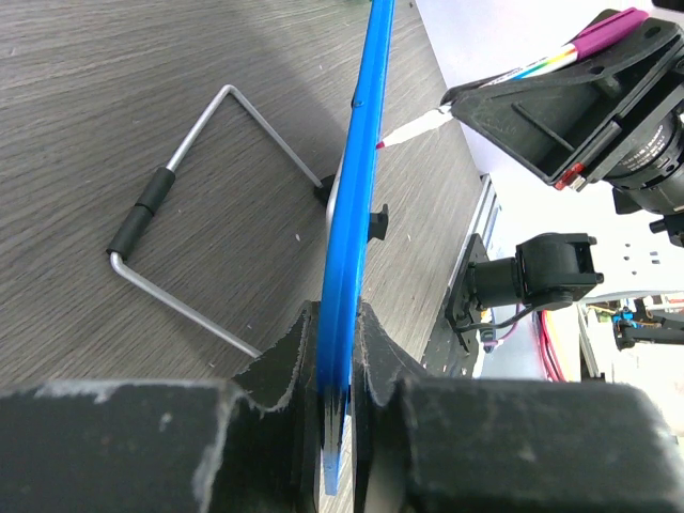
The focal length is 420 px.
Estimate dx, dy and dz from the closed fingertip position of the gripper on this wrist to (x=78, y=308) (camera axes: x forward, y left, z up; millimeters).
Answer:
(27, 109, -3)

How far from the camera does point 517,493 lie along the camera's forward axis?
0.029 m

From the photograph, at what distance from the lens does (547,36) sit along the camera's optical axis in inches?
24.99

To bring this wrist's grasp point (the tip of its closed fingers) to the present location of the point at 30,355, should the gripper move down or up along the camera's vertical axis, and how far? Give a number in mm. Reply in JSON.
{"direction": "down", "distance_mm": 19}

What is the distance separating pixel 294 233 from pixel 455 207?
0.374 m

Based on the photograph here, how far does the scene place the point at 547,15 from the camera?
62.1 centimetres

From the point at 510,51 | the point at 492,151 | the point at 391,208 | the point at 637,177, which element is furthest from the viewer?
the point at 492,151

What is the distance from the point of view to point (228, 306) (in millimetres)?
241

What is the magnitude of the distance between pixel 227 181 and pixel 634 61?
0.241 m

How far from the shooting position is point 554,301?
486mm

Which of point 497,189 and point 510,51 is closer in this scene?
point 510,51

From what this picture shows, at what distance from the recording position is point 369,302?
0.366 metres

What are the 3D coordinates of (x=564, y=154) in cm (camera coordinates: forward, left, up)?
(25.8, -13.7, 6.5)

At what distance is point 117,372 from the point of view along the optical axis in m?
0.184

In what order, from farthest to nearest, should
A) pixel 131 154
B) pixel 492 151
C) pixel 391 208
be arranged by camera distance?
pixel 492 151
pixel 391 208
pixel 131 154

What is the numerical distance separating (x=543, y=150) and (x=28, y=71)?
0.276 meters

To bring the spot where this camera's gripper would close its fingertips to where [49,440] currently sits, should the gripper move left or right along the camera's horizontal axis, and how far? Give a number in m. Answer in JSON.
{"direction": "left", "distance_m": 0.019}

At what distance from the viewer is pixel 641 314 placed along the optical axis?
1.379 metres

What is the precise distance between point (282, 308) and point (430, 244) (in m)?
0.274

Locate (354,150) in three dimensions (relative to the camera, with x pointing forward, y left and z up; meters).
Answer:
(0.089, -0.002, 0.023)

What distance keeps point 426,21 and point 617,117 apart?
1.753 feet

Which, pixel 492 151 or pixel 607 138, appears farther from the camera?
pixel 492 151

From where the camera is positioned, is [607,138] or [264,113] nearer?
[607,138]

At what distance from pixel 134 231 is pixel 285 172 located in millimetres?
134

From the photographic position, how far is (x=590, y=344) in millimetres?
1346

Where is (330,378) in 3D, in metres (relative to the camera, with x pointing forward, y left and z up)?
(0.092, 0.003, -0.026)

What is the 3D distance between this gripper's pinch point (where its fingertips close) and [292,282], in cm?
14.4
